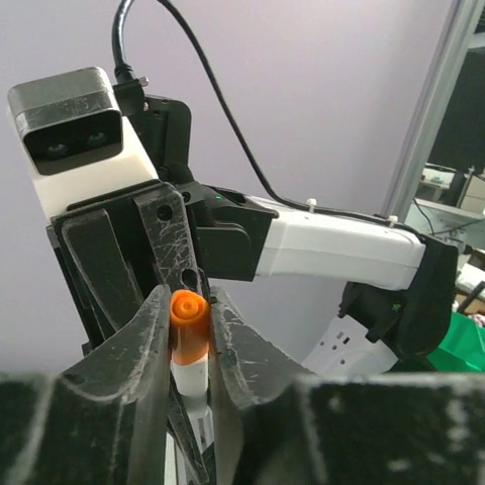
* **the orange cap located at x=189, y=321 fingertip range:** 24 mm.
